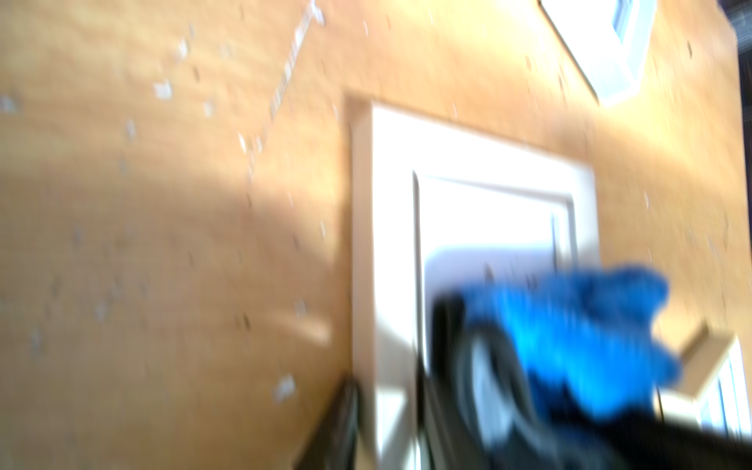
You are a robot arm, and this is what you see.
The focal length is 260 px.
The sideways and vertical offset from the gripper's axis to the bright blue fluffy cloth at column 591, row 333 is 0.073 m right and 0.018 m up.
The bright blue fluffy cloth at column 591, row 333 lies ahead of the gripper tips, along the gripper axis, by 0.005 m.
